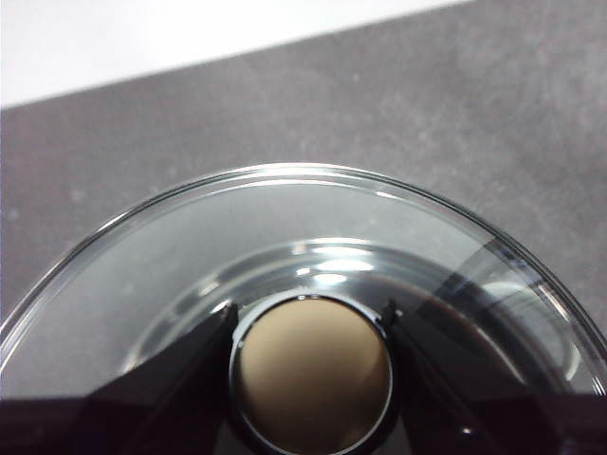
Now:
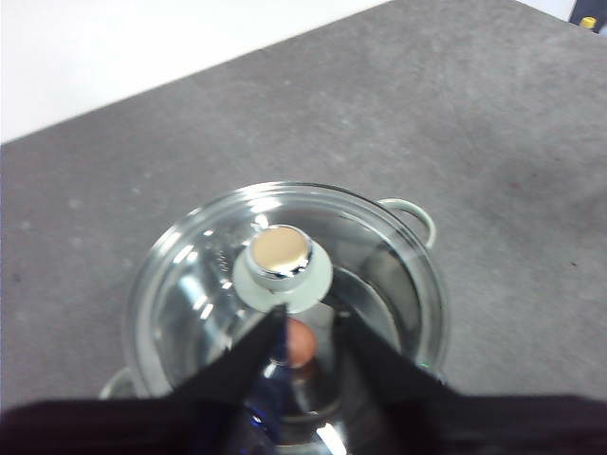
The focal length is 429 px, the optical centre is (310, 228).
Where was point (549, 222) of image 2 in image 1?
out of view
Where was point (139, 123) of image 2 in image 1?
[173, 104]
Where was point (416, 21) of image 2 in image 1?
[518, 24]
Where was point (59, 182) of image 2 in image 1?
[65, 164]
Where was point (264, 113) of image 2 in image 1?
[323, 112]
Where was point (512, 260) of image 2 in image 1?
out of view
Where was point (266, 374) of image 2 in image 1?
on the gripper
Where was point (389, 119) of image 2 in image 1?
[479, 142]
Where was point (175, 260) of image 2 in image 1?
hidden
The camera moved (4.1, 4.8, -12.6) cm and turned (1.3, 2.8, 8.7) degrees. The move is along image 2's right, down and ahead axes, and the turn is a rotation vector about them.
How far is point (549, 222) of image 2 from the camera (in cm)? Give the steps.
In image 1: out of view, so can't triangulate
Depth by eye ≈ 53.0 cm
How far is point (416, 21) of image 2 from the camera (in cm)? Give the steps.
In image 1: (518, 24)
Lens distortion: small
Without the rotation = (518, 24) rotated by (-1.3, -2.8, -8.7) degrees = (459, 13)
Parallax in x = 459 - 416 = 43 px
Pixels from centre = 459 - 310 = 149 px
Depth = (focal length * move right - pixels from centre * move ahead) / parallax = (429 * 4.1 - 149 * (-12.6)) / 43 = (1758.9 - (-1877.4)) / 43 = 3636.3 / 43 = 84.6 cm
